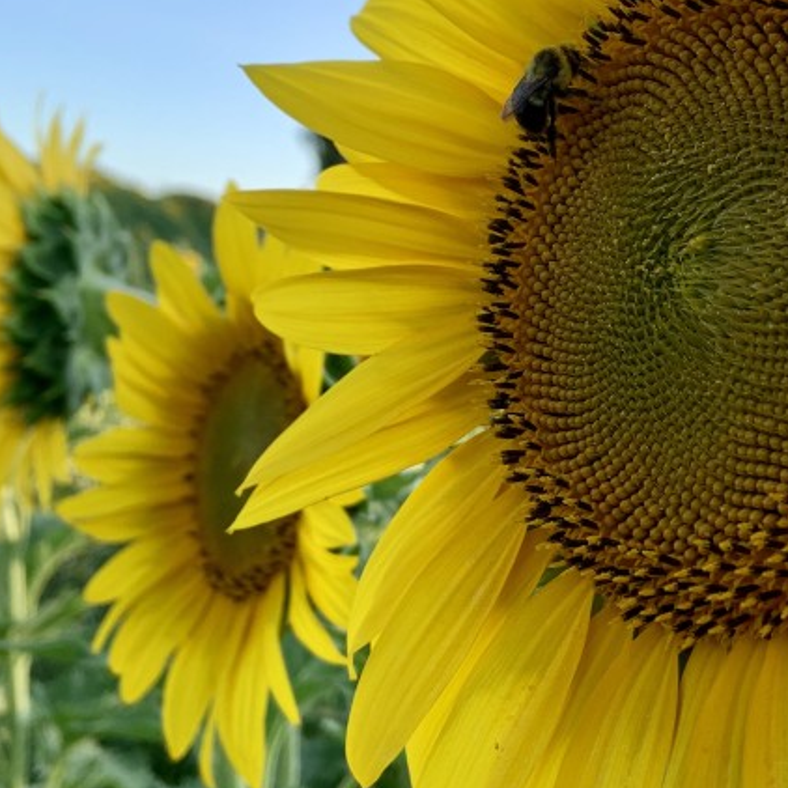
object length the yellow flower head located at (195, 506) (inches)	8.6
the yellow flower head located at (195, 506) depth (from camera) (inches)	34.3
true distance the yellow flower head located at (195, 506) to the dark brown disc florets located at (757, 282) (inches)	18.8
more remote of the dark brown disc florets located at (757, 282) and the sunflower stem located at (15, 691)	sunflower stem
